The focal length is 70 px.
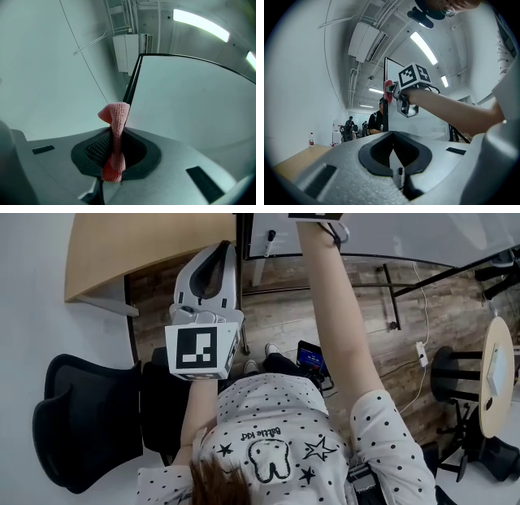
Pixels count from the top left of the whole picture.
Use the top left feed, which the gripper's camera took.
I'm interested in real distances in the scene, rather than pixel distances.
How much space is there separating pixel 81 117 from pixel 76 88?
0.495m

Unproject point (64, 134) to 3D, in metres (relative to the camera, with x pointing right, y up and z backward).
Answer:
(-0.857, -0.481, -0.722)

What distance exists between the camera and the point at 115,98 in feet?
7.638

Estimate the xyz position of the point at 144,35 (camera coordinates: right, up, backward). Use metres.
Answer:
(0.333, 1.175, -0.931)

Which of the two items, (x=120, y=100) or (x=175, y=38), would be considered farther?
(x=120, y=100)

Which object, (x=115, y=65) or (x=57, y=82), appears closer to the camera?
(x=57, y=82)

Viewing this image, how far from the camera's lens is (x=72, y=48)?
568mm

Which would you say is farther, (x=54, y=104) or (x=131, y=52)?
(x=131, y=52)

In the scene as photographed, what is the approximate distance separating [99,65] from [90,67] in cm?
25.8

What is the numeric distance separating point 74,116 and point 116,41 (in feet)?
5.027

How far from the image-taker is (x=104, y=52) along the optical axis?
122.6 centimetres

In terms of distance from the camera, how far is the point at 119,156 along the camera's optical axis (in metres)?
0.099

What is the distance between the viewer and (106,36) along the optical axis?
1138 mm

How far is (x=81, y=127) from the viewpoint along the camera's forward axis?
1037 mm

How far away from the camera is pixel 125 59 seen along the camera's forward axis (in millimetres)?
1380

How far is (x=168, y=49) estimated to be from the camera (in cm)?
140.3

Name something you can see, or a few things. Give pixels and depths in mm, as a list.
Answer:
- pink knitted cloth (116,128): 98 mm

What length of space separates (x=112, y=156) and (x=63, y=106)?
964 millimetres
